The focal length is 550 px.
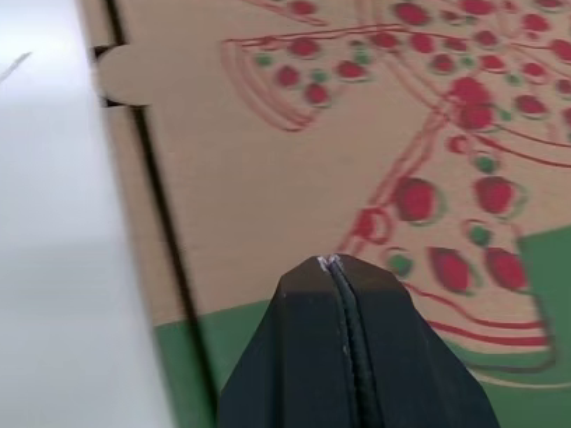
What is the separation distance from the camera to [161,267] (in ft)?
0.356

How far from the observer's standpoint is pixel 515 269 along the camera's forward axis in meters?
0.114

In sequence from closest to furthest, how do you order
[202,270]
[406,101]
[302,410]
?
[302,410]
[202,270]
[406,101]

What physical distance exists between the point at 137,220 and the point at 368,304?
0.195 ft

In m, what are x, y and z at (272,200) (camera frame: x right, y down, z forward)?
(-0.003, -0.003, 0.115)

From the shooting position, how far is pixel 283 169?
11.9 centimetres

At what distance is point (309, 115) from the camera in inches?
5.15

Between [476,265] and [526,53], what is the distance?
3.05 inches

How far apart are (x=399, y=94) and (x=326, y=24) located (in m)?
0.030

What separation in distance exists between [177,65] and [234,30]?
0.020 meters

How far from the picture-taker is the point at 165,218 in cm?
11.4

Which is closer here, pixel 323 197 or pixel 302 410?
pixel 302 410

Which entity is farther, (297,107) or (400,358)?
(297,107)

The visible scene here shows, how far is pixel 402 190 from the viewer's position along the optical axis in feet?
0.399

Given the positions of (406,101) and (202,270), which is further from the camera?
(406,101)

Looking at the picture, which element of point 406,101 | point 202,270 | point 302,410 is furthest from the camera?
point 406,101

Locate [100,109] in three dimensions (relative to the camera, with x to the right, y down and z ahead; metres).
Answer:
(-0.044, -0.025, 0.129)

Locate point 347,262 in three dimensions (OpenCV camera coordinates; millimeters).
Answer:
(11, 9, 97)

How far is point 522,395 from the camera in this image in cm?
9.9

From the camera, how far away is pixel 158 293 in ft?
0.347

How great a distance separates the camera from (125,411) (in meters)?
0.099

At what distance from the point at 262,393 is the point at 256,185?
2.24 inches

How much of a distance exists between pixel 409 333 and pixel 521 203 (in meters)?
0.068
